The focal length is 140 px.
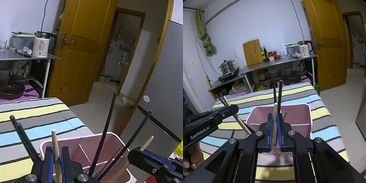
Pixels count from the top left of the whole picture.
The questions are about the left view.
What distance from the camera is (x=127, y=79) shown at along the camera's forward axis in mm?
3027

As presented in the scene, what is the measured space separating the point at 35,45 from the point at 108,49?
267.7 centimetres

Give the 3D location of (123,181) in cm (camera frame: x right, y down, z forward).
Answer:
(6.7, 15.9, 20.9)

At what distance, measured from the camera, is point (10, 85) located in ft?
3.671

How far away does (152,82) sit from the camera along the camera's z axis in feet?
3.309

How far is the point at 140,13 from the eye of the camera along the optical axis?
251.4 cm

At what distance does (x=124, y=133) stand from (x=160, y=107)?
1.417 ft

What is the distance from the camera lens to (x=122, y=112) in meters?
2.418

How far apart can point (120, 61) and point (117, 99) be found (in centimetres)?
159.0

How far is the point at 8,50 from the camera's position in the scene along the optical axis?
1195mm

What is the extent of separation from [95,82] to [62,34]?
217.3cm

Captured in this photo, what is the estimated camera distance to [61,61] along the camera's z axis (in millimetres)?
1480

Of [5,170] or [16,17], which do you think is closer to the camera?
[5,170]

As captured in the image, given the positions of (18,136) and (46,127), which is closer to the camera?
(18,136)

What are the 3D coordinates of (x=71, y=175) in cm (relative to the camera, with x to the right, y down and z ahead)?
(-1.0, 5.0, 7.2)

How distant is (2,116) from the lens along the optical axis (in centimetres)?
36.9

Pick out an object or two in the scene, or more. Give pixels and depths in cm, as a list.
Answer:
- wooden door (82, 48): 163.2 cm
- light wooden chopstick (56, 153): 10.2 cm
- pink divided utensil holder (113, 144): 24.8 cm

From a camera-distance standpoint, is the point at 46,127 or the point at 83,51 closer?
the point at 46,127
